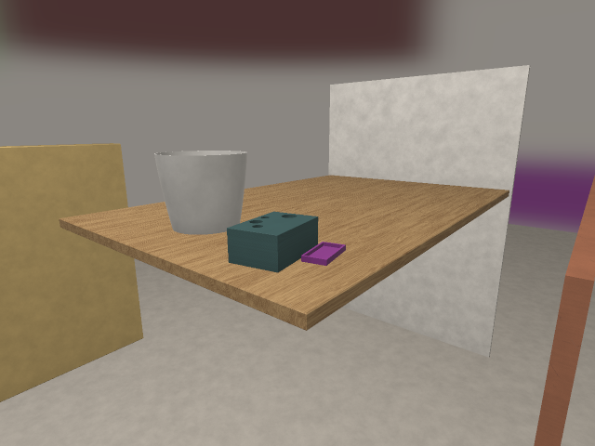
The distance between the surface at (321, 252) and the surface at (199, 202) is 34.3 centimetres.
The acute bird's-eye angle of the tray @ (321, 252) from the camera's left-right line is 63°.
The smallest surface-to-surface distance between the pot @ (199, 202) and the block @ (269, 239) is 14.4 centimetres.
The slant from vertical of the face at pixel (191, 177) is 7°.
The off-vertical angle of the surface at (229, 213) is 10°.
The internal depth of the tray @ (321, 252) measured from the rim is 0.8 centimetres.
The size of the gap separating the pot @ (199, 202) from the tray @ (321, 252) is 27.6 centimetres.
